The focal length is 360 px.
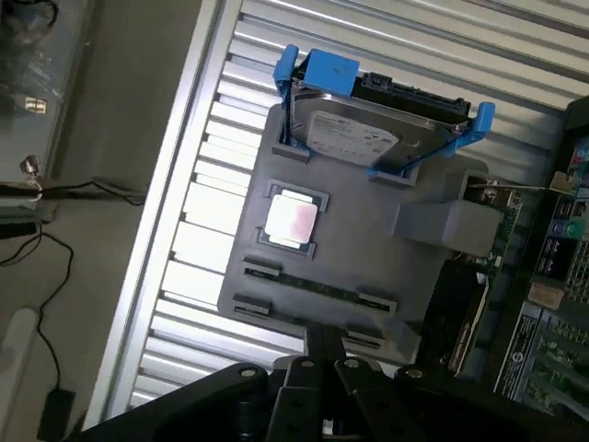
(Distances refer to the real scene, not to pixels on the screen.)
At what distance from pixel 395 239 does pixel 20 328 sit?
1395 mm

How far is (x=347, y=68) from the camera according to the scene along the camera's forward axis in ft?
0.619

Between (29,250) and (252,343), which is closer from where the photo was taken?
(252,343)

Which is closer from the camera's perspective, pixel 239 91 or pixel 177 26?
pixel 239 91

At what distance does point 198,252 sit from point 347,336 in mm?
162

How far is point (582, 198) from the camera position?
0.306 metres

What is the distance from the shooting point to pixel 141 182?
1191mm

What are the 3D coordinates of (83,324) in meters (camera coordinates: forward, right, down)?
(1.227, -0.720, 0.340)

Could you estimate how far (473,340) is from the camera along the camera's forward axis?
0.274m

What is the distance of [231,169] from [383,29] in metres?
0.200

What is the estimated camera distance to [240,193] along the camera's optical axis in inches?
13.91

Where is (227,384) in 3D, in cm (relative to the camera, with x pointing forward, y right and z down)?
(9.4, -1.7, 4.1)

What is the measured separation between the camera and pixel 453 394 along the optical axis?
9.0 centimetres

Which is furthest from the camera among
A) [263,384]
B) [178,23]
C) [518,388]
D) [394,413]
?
[178,23]

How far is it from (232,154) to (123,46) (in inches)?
43.28

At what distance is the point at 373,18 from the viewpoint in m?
0.347

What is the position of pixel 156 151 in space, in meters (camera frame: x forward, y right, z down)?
(1.188, -0.451, -0.242)

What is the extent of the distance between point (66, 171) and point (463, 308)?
1.298m

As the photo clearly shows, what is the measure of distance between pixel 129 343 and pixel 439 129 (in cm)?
34.1

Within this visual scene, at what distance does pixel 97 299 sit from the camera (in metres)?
1.223

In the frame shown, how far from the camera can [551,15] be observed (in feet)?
1.128

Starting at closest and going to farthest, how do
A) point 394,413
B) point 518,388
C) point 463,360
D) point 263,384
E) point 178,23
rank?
point 394,413
point 263,384
point 463,360
point 518,388
point 178,23

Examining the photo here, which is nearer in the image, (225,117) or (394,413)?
(394,413)
